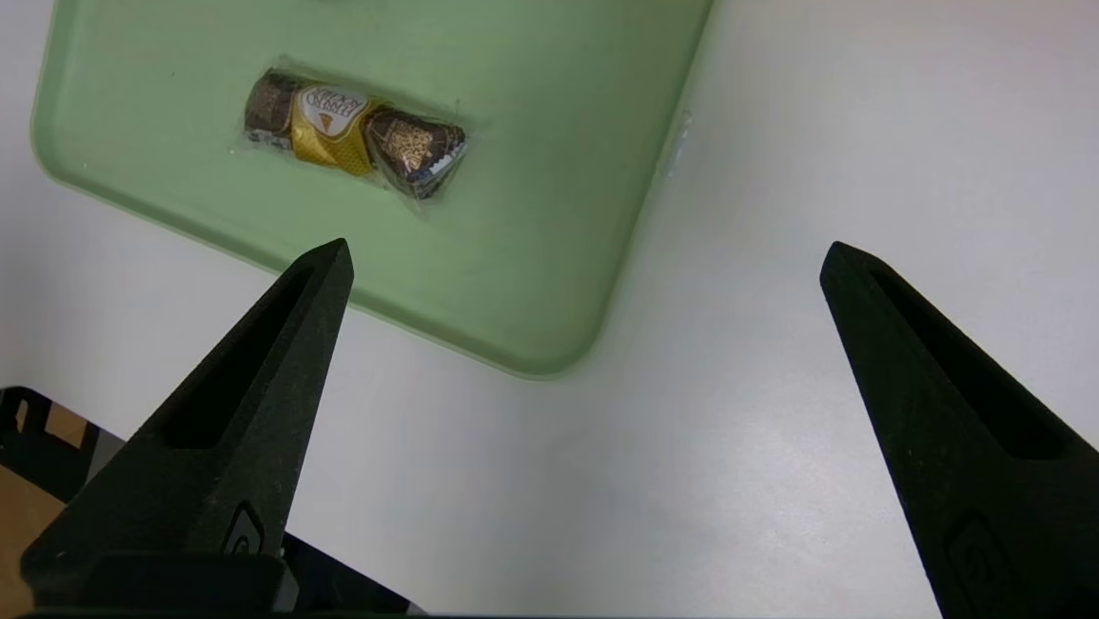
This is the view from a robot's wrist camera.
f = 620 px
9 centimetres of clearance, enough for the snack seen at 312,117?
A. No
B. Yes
B
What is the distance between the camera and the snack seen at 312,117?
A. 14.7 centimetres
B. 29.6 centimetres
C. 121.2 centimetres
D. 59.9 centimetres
B
